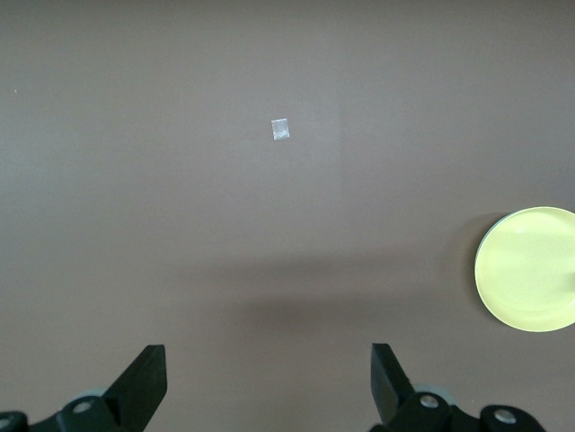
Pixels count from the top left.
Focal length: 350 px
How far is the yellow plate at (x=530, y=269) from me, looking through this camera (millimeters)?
536
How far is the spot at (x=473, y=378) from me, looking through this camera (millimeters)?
566
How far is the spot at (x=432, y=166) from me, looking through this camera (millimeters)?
528
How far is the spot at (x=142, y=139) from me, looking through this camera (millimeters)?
541
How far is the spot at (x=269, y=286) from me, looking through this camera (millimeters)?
562
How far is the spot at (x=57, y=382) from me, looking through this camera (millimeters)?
600
